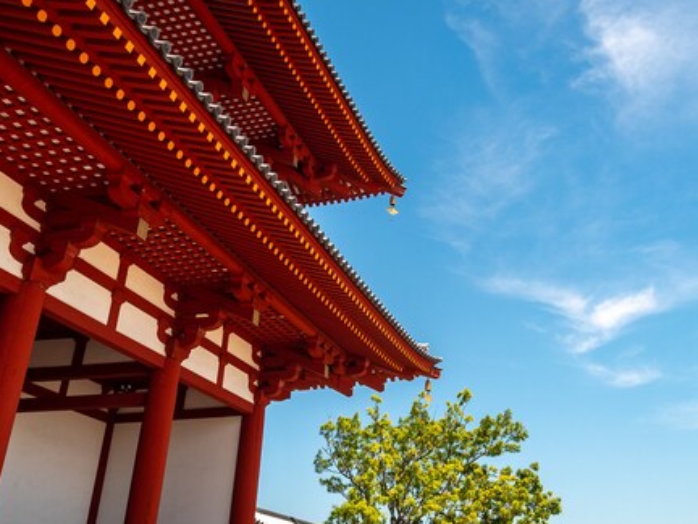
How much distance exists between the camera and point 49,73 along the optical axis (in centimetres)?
629

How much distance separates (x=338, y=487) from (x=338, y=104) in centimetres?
1571

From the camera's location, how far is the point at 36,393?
12.0 metres

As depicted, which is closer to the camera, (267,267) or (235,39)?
(267,267)

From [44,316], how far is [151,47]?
5.94 m

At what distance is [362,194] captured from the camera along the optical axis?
1502 cm

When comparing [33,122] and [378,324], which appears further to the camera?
[378,324]

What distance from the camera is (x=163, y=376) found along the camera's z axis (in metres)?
10.2

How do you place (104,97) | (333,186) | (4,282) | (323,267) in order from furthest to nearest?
1. (333,186)
2. (323,267)
3. (4,282)
4. (104,97)

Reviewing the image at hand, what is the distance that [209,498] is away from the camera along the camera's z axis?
11.7m

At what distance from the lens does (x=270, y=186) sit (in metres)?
7.76

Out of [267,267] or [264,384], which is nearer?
[267,267]

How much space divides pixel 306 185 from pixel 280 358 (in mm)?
3822

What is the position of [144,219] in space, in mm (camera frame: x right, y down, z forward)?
(-2292, -461, 7944)

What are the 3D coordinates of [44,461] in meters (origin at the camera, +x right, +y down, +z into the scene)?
(-5.35, 3.60, 12.22)

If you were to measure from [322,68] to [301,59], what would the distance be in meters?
0.44

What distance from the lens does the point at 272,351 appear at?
12386mm

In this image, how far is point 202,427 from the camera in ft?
40.3

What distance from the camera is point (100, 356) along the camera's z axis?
38.0ft

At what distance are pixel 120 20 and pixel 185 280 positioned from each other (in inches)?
196

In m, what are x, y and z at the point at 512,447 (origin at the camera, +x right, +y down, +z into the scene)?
(6.24, 6.98, 23.97)

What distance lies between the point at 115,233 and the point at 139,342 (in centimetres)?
210

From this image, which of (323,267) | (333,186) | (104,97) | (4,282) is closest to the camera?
(104,97)
